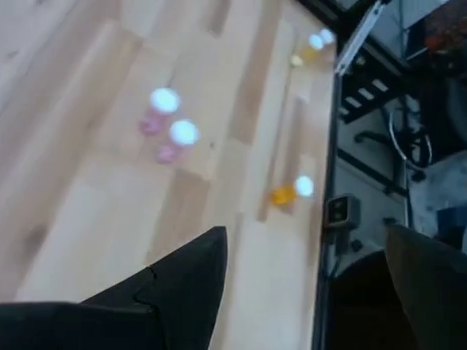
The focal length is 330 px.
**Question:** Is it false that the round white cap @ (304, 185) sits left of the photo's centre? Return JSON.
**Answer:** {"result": "yes"}

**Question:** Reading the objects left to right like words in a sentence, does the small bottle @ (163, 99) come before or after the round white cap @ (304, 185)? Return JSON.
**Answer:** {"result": "before"}

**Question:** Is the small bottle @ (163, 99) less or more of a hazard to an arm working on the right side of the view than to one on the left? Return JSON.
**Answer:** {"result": "less"}

